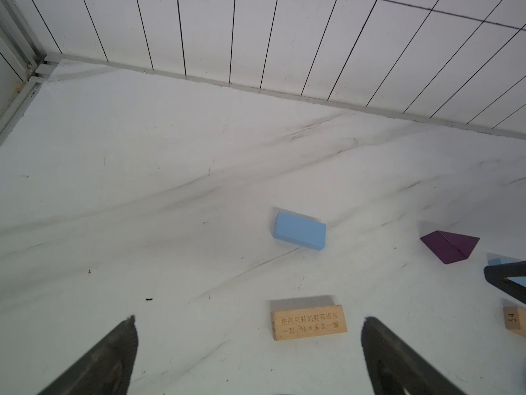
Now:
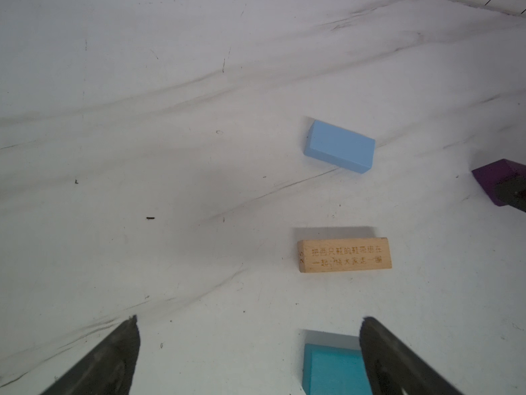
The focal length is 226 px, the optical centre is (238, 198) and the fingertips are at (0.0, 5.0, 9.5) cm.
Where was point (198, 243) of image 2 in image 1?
[188, 319]
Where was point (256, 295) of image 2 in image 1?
[238, 364]
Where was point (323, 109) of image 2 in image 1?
[286, 200]
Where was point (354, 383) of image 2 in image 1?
out of view
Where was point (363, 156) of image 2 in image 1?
[318, 238]
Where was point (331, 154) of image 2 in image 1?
[292, 237]
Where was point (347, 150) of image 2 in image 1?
[304, 233]
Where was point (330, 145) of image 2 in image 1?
[291, 230]
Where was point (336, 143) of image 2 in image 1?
[296, 228]
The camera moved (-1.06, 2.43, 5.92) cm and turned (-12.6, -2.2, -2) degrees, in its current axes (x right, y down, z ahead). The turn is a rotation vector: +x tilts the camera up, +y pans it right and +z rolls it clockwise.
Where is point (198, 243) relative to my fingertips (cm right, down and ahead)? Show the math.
Match in image 1: (188, 319)
Lens distortion: small, but non-square pixels can throw off triangulation
Depth by eye ≈ 18.4 cm
Right of the camera ≈ -3.2 cm
Down from the camera ≈ 3.4 cm
Offset = (right, down, depth) - fingertips = (-3.2, 3.4, 18.4) - (0.0, 5.0, 9.5) = (-3.2, -1.6, 8.9) cm
Between the fingers? no
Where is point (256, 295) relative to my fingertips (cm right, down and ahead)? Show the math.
Match in image 1: (238, 364)
Lens distortion: small
Without the rotation = (238, 364) rotated by (12.6, 2.2, 2) degrees = (242, 297)
Disparity in x = 242 - 256 = -14 px
Pixels from centre = 242 - 238 = 4 px
Depth = (focal length × move right - pixels from centre × move ahead) / disparity = (226 × (-1.06) - 4 × 5.92) / (-14) = (-239.56 - 23.68) / (-14) = -263.24 / (-14) = 18.8 cm
Right of the camera ≈ 1.5 cm
Down from the camera ≈ 7.6 cm
Offset = (right, down, depth) - fingertips = (1.5, 7.6, 18.8) - (0.0, 5.0, 9.5) = (1.5, 2.6, 9.3) cm
Between the fingers? no
